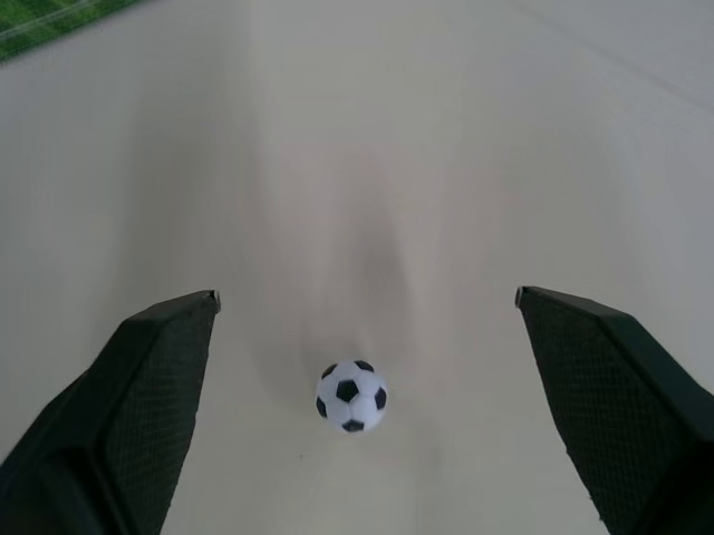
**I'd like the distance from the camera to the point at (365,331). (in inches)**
6 in

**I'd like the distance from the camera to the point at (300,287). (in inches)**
7 in

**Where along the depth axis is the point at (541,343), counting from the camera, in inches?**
4 in

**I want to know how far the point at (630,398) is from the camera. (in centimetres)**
6 cm

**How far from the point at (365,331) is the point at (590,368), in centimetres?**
9 cm

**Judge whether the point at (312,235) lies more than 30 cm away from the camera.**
No

